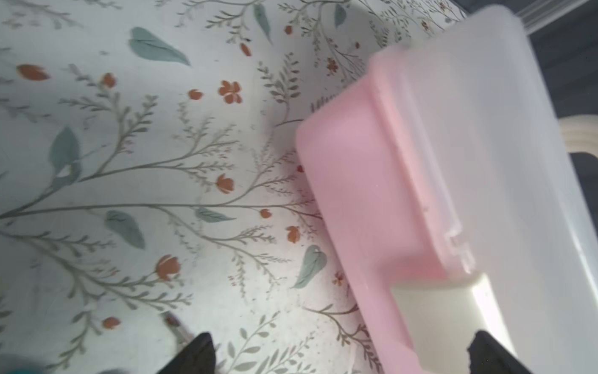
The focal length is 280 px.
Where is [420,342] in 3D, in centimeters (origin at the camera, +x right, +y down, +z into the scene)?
(6.3, 7.5, 14.0)

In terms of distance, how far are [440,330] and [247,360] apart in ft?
0.359

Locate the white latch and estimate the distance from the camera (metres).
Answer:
[441,317], 0.127 metres

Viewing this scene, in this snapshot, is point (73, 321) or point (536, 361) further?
point (73, 321)

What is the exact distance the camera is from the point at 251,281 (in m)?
0.183

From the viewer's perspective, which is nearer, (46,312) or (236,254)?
(46,312)

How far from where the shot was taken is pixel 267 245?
0.194 m

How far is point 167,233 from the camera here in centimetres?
16.6

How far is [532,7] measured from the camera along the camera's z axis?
538mm

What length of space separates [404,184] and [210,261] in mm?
116

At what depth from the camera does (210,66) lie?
20.0cm

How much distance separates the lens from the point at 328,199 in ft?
0.574

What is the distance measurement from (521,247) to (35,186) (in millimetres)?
212

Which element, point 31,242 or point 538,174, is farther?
point 31,242

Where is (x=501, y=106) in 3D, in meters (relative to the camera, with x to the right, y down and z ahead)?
(0.083, -0.031, 0.106)

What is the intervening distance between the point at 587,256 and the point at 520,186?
0.037 metres

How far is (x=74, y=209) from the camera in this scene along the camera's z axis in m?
0.149

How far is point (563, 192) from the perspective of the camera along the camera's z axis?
9.9 centimetres
